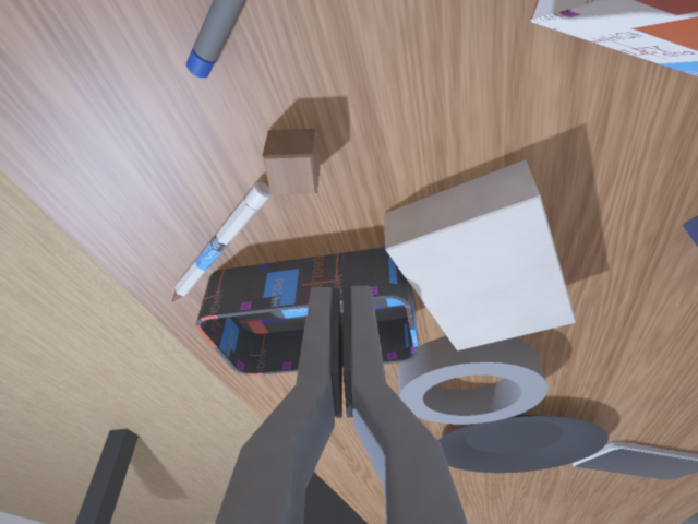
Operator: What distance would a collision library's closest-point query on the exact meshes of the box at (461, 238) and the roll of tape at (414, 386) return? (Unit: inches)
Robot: 0.9
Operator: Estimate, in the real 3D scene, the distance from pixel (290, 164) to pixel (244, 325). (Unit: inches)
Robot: 6.4
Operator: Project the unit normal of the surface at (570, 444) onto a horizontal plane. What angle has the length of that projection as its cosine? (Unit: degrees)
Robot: 69
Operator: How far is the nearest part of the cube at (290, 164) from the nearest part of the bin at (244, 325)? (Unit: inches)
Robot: 2.4
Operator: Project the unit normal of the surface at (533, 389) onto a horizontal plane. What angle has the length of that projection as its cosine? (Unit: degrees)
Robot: 90
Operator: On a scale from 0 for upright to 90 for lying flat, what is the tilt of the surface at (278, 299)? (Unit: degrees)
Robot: 0
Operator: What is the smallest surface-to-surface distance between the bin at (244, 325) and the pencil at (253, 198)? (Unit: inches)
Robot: 0.2
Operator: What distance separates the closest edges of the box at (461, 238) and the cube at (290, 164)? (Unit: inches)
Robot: 1.7
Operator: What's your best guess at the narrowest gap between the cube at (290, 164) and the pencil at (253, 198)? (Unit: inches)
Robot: 0.5
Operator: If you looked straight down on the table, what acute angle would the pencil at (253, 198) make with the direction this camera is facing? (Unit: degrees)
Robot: 37
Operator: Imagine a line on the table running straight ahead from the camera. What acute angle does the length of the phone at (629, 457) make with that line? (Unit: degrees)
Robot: 71
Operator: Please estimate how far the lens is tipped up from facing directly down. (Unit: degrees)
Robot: 49
